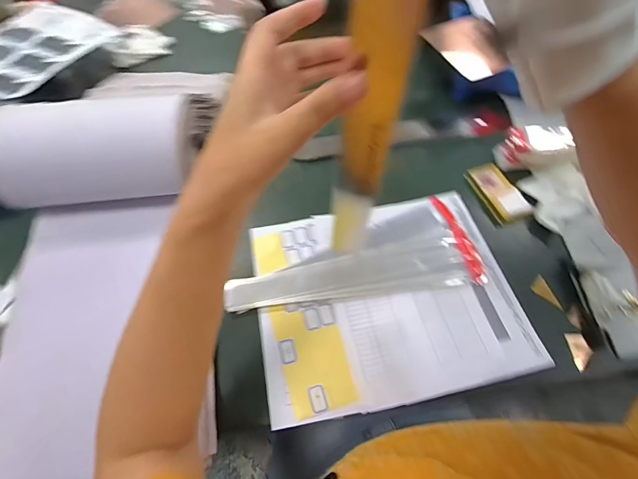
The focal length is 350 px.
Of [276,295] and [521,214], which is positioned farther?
[521,214]

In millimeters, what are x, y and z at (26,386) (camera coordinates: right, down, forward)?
(-381, 191, 450)

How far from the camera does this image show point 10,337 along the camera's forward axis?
1.470ft

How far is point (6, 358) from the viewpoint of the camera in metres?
0.438

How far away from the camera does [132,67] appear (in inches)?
30.03

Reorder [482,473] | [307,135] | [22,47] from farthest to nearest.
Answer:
[22,47], [482,473], [307,135]

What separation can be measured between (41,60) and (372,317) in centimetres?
73.5

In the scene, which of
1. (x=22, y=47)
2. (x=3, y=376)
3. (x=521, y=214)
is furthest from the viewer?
(x=22, y=47)

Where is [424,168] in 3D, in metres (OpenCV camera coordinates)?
(0.187, -0.126, 0.612)

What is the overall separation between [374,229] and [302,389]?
0.862ft

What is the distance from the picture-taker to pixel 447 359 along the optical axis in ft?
1.510

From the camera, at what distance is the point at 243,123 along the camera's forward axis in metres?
0.206

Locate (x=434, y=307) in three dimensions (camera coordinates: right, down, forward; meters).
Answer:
(0.165, 0.098, 0.497)

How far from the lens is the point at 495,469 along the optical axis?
0.258m

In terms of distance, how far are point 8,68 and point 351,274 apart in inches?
27.65

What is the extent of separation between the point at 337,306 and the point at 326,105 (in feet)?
1.133

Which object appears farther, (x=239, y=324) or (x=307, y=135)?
(x=239, y=324)

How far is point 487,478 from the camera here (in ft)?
0.840

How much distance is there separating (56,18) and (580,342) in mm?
1094

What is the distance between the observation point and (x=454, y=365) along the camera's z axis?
0.456 m

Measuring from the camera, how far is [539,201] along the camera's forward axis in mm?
569

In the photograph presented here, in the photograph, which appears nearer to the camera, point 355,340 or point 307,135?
point 307,135

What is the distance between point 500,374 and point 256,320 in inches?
13.15
